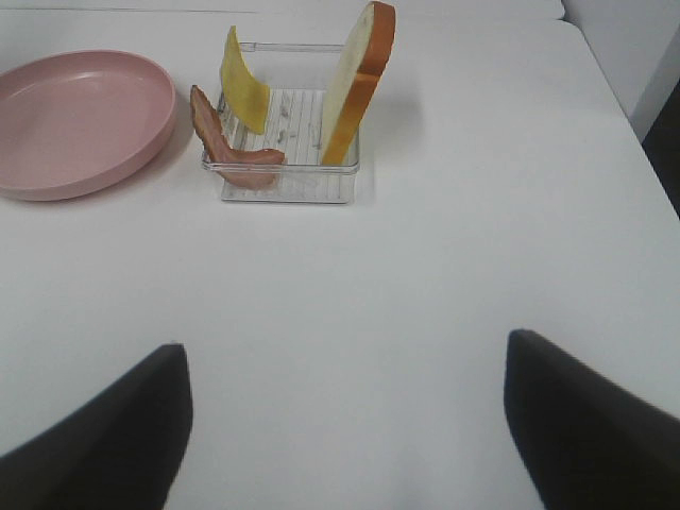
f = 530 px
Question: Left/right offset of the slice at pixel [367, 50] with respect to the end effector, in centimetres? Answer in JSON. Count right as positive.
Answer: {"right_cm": 2.8}

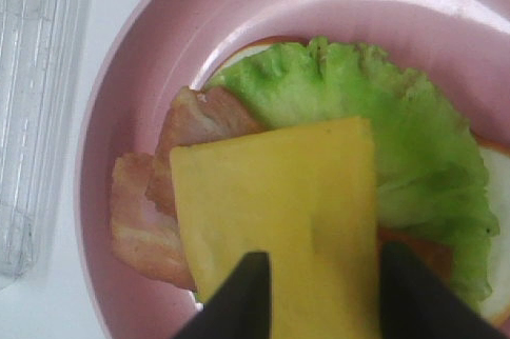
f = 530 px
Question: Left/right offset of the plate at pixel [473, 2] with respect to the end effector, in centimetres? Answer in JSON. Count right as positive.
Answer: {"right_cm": 5.4}

